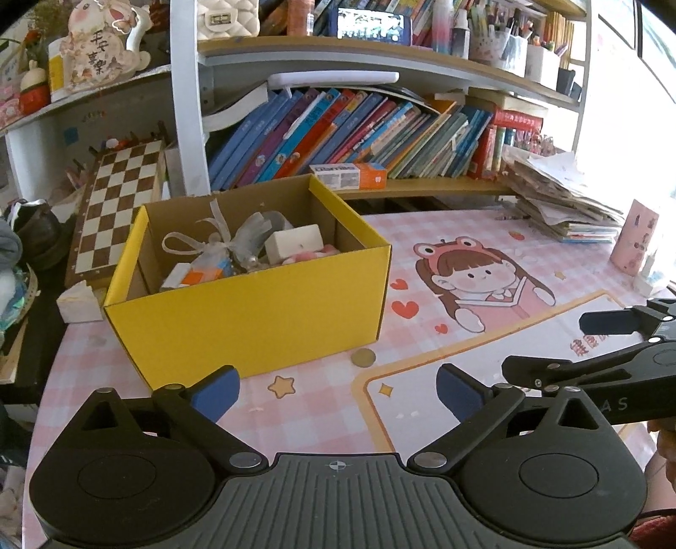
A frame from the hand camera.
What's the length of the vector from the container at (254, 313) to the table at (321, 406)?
10.3 cm.
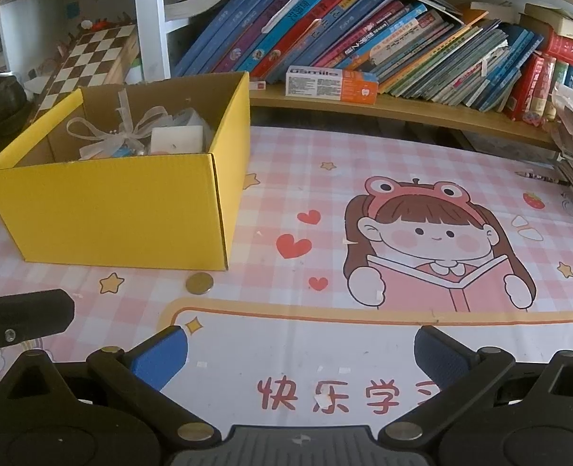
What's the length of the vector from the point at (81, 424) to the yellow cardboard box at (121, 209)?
24.1 cm.
